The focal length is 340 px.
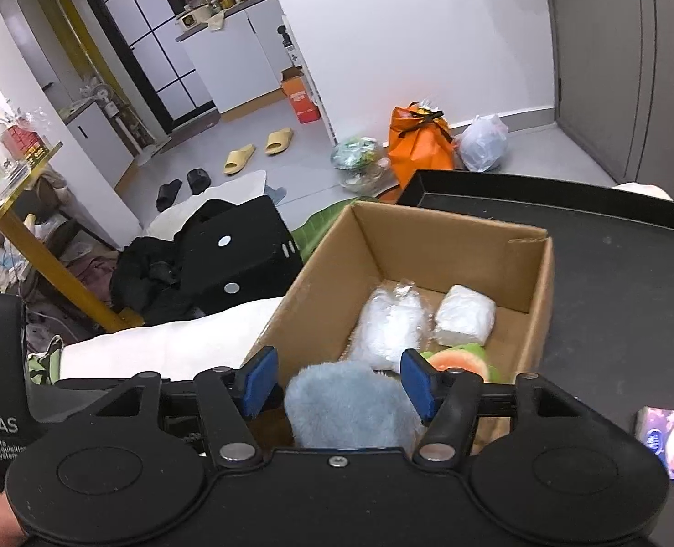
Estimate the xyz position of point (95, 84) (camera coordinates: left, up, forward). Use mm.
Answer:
(1988, 1548, 1941)

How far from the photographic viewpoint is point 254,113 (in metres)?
2.13

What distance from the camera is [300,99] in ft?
5.31

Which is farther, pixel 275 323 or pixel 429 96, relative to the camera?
pixel 429 96

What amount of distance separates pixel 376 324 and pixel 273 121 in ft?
6.38

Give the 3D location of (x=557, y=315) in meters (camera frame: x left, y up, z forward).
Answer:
(-0.185, -0.036, 0.242)

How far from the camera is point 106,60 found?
78.01 inches

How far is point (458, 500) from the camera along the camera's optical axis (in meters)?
0.04

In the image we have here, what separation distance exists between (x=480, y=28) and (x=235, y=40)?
5.339ft

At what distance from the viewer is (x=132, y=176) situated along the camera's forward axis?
2.29m

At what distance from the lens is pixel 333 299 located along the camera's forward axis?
0.26 metres

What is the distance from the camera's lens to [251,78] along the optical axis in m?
2.00

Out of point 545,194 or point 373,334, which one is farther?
point 545,194

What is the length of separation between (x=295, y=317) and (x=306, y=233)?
923 mm

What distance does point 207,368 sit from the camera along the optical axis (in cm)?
33.2

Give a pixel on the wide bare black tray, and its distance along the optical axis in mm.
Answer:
(626, 291), 218 mm

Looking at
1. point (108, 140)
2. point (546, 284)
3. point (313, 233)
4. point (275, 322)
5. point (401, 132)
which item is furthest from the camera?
point (108, 140)

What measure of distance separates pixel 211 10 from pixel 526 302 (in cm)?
253.3
